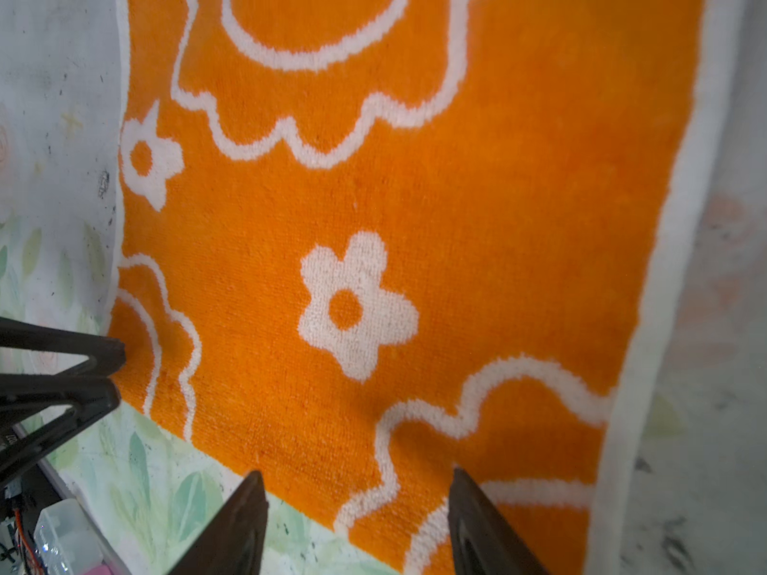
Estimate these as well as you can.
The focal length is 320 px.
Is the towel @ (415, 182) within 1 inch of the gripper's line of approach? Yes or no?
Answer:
No
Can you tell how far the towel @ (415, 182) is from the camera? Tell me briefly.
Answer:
4.1 inches from the camera.
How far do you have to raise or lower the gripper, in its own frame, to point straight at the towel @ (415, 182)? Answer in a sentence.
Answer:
You'd move 2.9 inches up.
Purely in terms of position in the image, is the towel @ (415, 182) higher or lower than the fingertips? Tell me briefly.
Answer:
The towel @ (415, 182) is higher in the image.
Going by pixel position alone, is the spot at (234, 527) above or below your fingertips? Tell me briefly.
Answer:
In the image, the spot at (234, 527) is below the fingertips.
